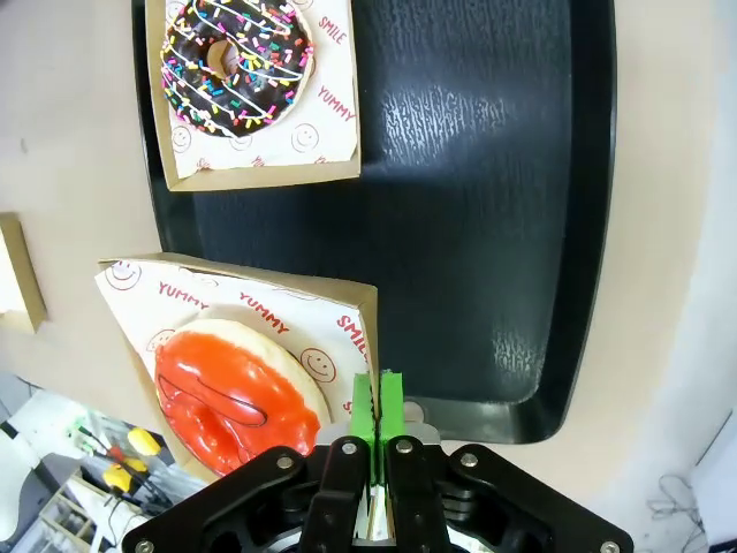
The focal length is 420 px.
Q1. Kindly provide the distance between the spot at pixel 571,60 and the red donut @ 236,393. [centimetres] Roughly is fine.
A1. 23

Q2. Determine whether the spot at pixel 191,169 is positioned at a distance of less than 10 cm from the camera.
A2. No.

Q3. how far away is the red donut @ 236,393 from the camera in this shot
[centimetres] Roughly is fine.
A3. 15

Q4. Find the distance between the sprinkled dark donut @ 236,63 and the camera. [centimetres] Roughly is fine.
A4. 20

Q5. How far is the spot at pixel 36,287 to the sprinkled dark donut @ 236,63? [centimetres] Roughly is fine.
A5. 39

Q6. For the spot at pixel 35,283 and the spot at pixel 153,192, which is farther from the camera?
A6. spot at pixel 35,283

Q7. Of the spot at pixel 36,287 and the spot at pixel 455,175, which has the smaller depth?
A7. spot at pixel 455,175

